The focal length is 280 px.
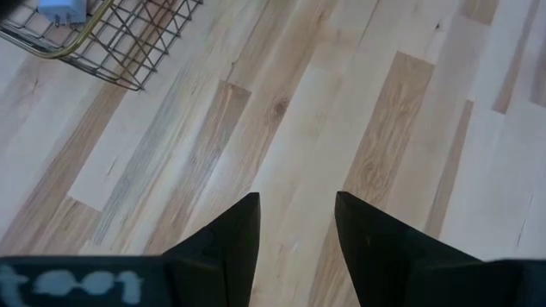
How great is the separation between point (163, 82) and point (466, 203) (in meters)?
0.35

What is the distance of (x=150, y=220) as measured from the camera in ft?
0.94

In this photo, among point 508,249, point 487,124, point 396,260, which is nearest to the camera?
point 396,260

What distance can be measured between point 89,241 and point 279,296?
200 mm

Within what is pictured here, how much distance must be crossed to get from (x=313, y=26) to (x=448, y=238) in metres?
0.27

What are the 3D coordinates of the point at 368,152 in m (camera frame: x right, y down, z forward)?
(0.101, -0.001, 0.296)

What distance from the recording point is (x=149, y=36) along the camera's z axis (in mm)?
331

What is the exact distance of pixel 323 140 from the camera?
0.30 metres

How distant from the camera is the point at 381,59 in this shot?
0.32 meters

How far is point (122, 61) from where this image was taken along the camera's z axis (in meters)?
0.32

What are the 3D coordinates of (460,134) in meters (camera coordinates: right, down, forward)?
(0.202, -0.021, 0.298)

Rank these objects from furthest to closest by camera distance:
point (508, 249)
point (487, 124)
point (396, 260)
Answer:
1. point (487, 124)
2. point (508, 249)
3. point (396, 260)

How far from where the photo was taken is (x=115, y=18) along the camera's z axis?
0.34m

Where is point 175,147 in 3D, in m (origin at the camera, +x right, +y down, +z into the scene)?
(-0.105, -0.006, 0.301)

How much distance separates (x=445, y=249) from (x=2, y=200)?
39.8 cm

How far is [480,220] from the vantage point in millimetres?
279

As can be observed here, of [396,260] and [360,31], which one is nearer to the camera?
[396,260]

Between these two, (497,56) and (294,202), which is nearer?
(294,202)

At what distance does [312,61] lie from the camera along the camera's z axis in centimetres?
31.9

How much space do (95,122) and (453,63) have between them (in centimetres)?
41.0

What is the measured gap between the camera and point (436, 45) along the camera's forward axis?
0.32 m

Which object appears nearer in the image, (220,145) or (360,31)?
(220,145)

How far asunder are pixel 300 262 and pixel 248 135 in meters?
0.14
